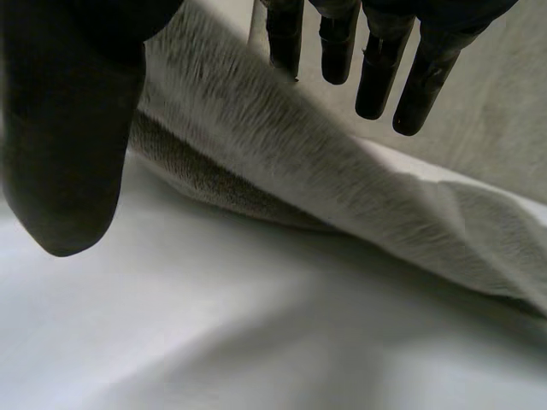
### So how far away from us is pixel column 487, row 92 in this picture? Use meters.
about 0.543 m

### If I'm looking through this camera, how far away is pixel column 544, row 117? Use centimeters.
about 50.0 cm

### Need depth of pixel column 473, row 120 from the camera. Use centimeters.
about 56.5 cm

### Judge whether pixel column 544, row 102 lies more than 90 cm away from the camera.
no

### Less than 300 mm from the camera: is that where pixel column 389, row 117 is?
no

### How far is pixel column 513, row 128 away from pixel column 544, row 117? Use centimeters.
about 4.0 cm

